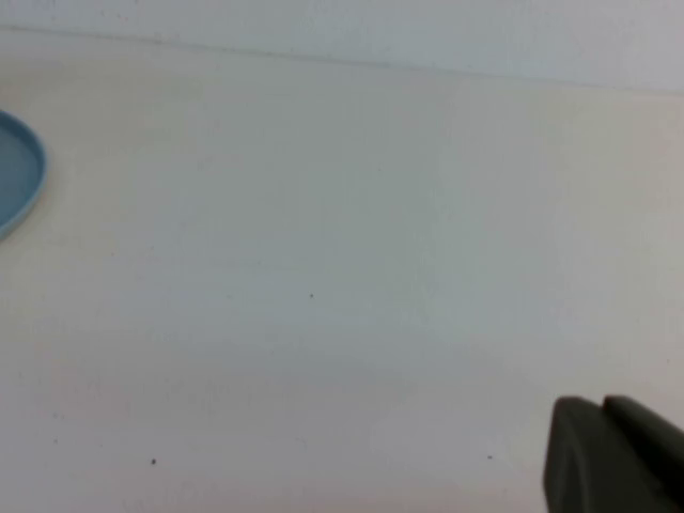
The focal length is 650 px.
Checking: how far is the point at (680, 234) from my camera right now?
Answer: 42.8 centimetres.
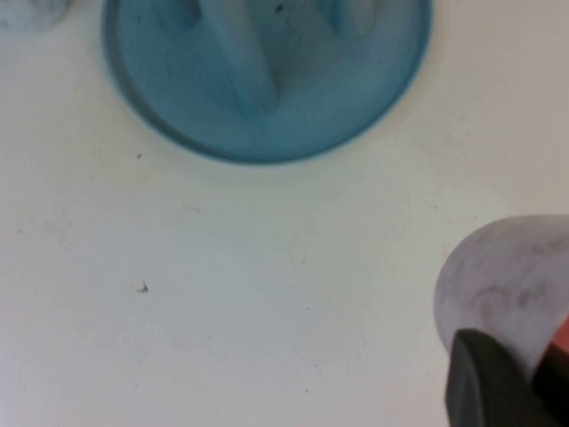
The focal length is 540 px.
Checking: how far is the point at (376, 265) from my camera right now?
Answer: 28.5 centimetres.
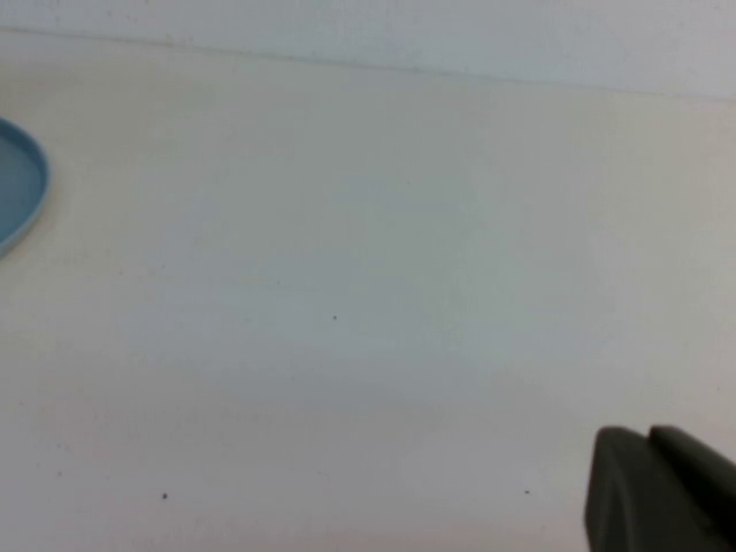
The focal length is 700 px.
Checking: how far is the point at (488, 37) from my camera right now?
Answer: 55.4 centimetres.
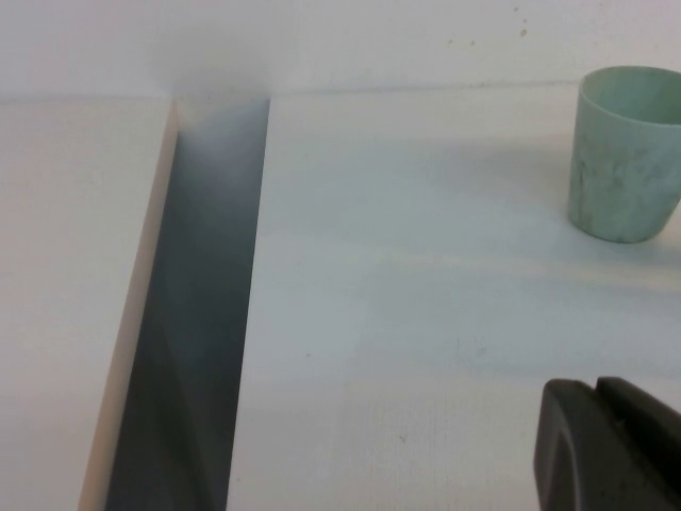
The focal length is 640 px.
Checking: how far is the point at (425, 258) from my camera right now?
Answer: 40.6 centimetres.
